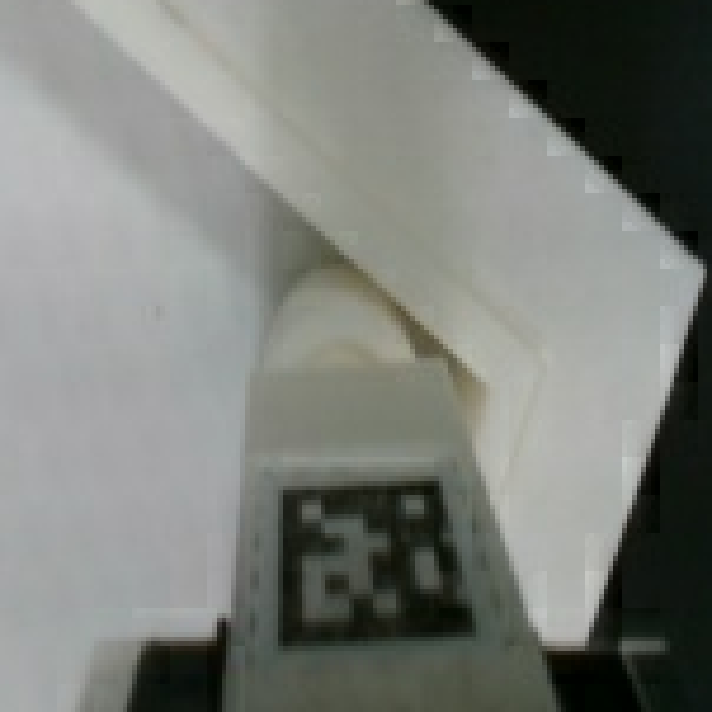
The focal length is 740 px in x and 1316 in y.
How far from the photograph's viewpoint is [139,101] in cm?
14.7

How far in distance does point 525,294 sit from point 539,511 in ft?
0.071

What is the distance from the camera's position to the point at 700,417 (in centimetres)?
16.0

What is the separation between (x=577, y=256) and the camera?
0.127 meters

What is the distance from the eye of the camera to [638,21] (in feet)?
0.490

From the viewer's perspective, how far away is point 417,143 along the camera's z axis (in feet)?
0.406

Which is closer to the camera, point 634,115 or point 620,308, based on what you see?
point 620,308

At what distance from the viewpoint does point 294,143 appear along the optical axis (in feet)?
0.403

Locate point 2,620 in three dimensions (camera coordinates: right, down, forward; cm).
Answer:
(-7.5, 3.2, 15.8)

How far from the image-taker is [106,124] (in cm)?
14.7

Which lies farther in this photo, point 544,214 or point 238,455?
point 238,455

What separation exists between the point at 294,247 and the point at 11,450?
64 millimetres

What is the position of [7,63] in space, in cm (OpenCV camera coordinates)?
(-6.9, -3.3, 14.4)

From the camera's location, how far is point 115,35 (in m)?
0.119

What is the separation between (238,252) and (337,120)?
0.037m

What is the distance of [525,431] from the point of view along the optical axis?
0.426ft

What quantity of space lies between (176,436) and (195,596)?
0.066ft

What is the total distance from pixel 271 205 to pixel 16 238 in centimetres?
5.2

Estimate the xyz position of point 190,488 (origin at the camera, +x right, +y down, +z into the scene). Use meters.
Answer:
(-0.035, 0.016, 0.157)

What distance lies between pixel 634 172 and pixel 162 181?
0.096 m

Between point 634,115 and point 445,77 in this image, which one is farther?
point 634,115
